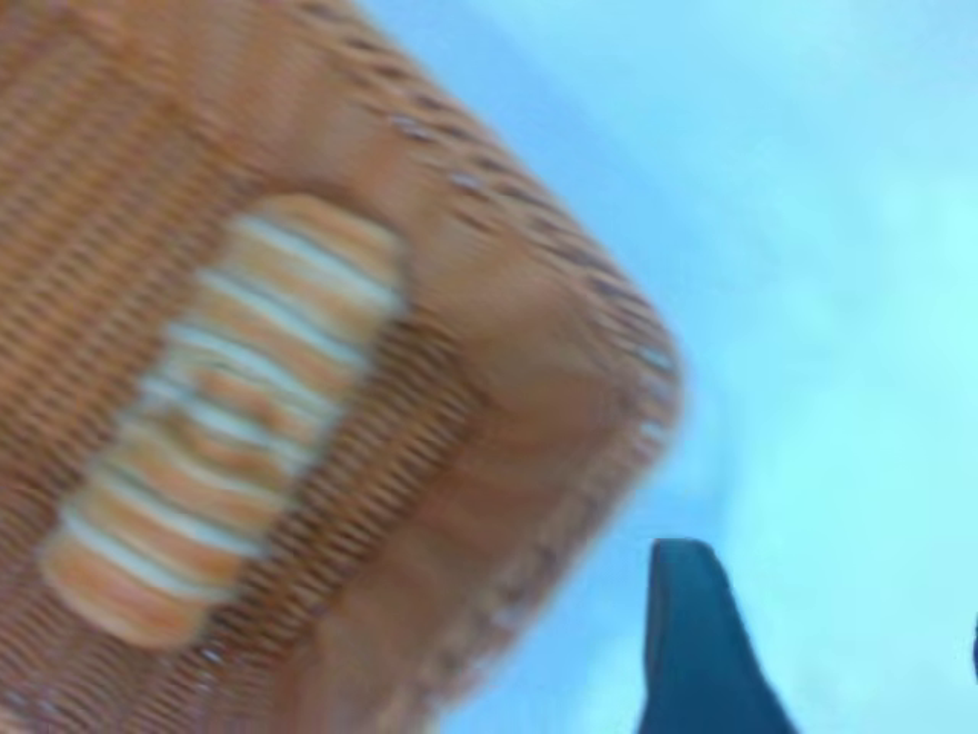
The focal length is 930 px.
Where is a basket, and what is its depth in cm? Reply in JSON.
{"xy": [521, 398], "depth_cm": 32.0}
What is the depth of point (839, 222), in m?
0.379
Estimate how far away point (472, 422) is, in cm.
34.4
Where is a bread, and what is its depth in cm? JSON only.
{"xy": [239, 405], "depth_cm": 28.5}
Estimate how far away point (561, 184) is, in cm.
36.0
